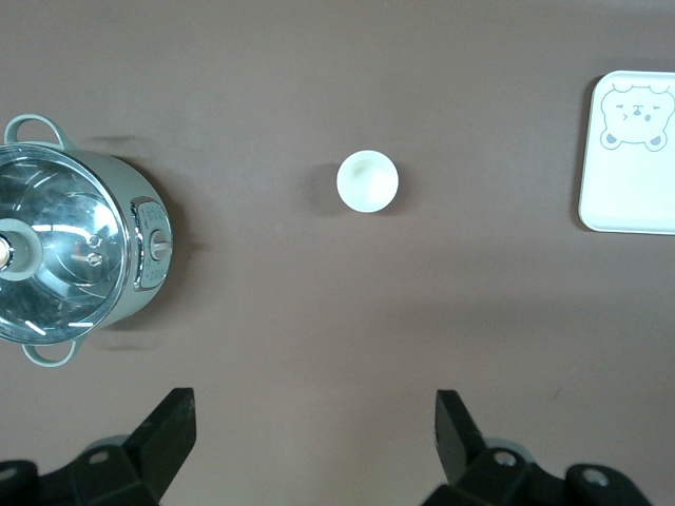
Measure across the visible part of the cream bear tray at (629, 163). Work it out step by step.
Physical size ≈ 22.2 cm
Opposite edges: (627, 72), (627, 232)
Size in the image = 232 - 72 = 160 px
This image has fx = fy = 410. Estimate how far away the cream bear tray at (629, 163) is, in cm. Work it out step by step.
Distance from the camera = focal length · physical size / size in the image = 410 · 22.2 / 160 = 56.9 cm
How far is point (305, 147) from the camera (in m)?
0.59
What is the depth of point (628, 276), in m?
0.60
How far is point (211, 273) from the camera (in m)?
0.62
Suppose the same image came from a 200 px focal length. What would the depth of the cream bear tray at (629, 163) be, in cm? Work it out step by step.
Distance from the camera = focal length · physical size / size in the image = 200 · 22.2 / 160 = 27.8 cm
